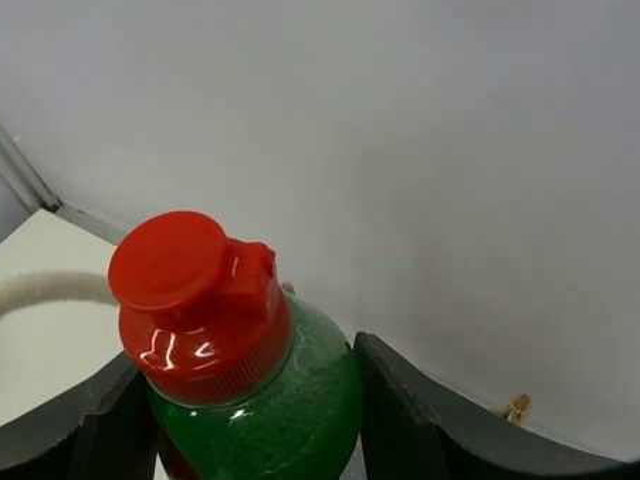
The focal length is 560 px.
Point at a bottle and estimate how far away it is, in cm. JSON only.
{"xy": [251, 374], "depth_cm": 9.6}
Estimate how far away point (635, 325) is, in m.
0.25
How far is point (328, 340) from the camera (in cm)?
11.8
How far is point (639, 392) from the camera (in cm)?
28.1
